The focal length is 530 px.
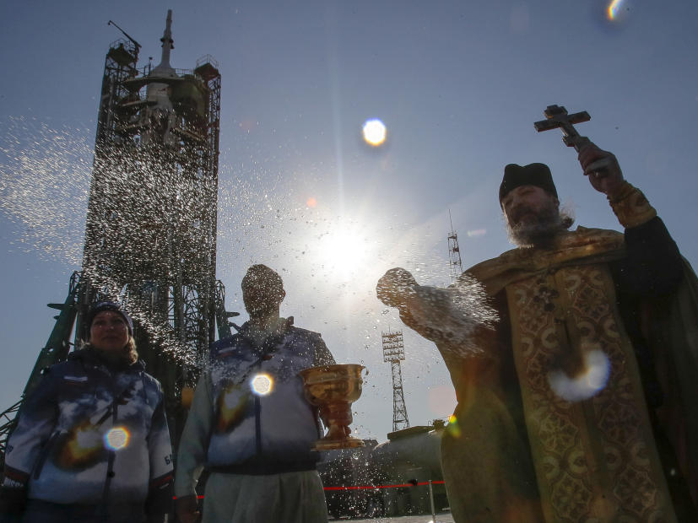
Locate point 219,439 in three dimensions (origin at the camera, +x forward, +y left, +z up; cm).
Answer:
(312, 77, -106)

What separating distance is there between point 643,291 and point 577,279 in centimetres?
29

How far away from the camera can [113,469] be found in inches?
121

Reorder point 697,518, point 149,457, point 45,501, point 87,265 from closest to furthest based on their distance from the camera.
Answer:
1. point 697,518
2. point 45,501
3. point 149,457
4. point 87,265

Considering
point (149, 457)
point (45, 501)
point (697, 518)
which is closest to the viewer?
point (697, 518)

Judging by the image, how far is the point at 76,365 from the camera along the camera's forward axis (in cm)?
333

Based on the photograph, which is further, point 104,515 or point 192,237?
point 192,237

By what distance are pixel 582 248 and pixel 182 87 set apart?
81.5 ft

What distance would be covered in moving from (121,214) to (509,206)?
21008 mm

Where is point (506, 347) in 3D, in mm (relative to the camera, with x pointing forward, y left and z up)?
(2812, -833, -458)

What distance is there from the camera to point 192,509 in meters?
3.08

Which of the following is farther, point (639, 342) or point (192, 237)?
point (192, 237)

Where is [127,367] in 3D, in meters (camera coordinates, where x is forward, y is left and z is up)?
(3.52, 1.49, -0.71)

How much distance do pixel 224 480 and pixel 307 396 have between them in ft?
2.17

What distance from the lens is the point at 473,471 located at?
2433mm

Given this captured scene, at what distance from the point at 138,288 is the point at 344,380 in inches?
739

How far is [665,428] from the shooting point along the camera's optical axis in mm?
2474

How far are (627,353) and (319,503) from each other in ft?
6.07

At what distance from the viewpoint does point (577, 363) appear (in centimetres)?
251

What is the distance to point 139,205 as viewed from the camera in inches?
830

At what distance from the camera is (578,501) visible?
7.37 feet

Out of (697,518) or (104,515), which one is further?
(104,515)

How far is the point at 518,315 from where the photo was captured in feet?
9.04
